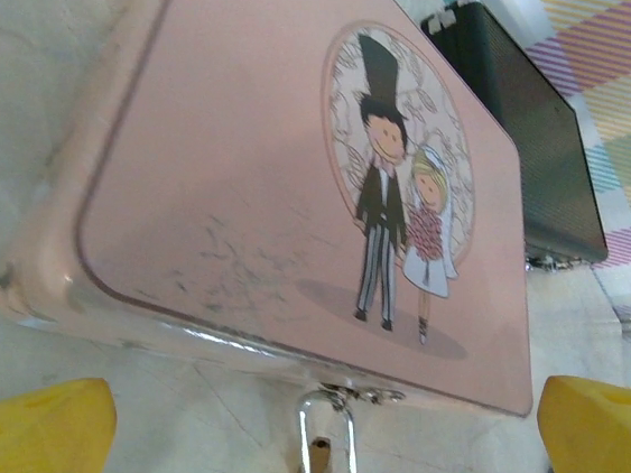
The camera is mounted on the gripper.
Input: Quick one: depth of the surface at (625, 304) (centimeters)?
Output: 80.9
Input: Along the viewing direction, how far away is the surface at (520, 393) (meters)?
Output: 0.228
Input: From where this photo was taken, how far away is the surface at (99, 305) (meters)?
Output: 0.095
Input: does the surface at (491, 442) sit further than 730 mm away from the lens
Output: nope
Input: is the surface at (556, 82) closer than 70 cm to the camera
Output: yep
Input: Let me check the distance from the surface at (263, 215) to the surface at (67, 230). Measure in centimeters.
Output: 5.2
